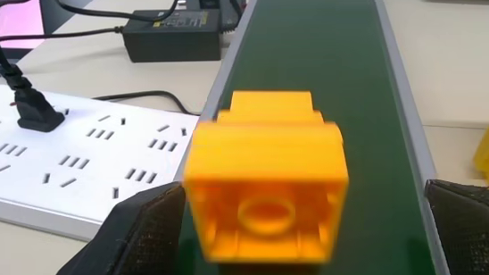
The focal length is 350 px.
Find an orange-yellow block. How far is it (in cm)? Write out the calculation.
Position in the image: (265, 176)
Edge pixels: (184, 176), (347, 177)
Span in the image = sqrt((347 - 184)**2 + (177 - 176)**2) = 163 px
Actual span ~ 3.7 cm
Distance from the camera = focal length * actual span / span in the image = 350 * 3.7 / 163 = 7.9 cm
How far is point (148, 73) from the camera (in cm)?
32.2
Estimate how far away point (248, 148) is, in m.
0.088
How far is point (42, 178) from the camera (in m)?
0.190
